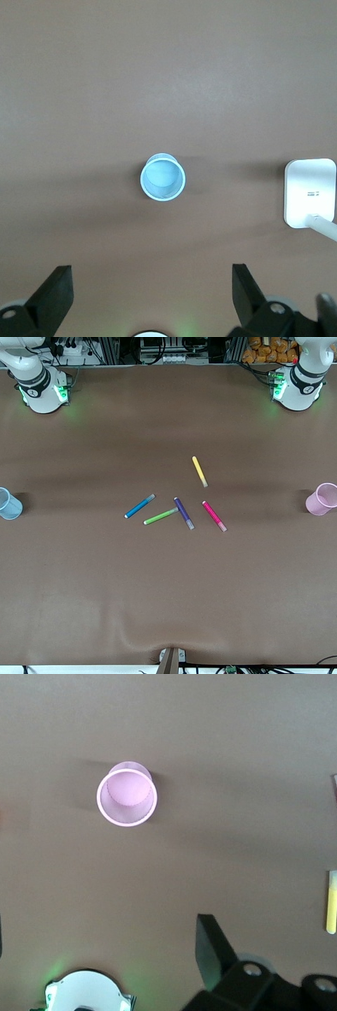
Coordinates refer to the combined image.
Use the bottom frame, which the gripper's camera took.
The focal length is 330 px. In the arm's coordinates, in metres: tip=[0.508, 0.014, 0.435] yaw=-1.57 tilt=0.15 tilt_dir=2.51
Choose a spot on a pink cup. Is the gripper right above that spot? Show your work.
Pink cup: at (126, 795)
Where the gripper would land: (135, 793)
Gap right in the picture: about -0.016 m
Gap up in the picture: about -0.003 m
Picture right, in the arm's axes = (cos(yaw), sin(yaw)) = (cos(-1.57), sin(-1.57)) = (0.001, -1.000)
Picture up, in the arm's axes = (-sin(yaw), cos(yaw)) = (1.000, 0.001)
Move = gap right * picture right + gap up * picture up = -0.016 * (0.001, -1.000) + (-0.003) * (1.000, 0.001) = (-0.003, 0.016) m
Goal = tip + move = (0.508, 0.014) + (-0.003, 0.016) = (0.505, 0.030) m
Length of the move = sqrt((-0.003)^2 + 0.016^2) = 0.016 m
Lined up (within 0.02 m)? 0.016 < 0.02, so yes
